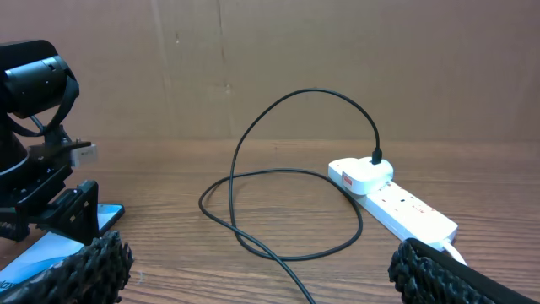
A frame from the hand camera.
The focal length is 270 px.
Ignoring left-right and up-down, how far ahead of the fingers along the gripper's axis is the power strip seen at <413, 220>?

19.6 centimetres

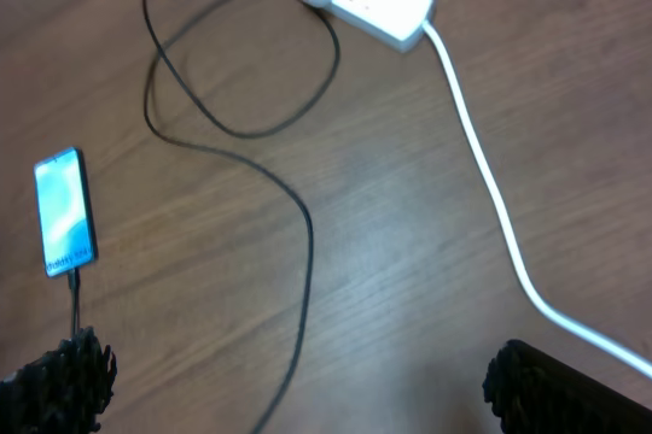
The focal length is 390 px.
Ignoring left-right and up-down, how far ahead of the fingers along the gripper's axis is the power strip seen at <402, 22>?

38.0 centimetres

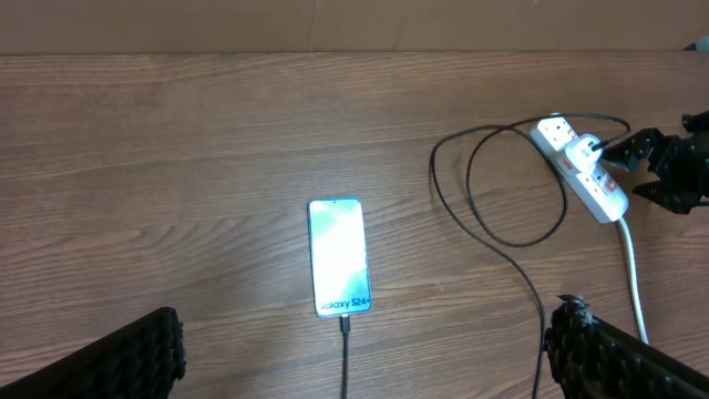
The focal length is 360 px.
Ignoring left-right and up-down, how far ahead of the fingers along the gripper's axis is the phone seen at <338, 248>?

34.7 centimetres

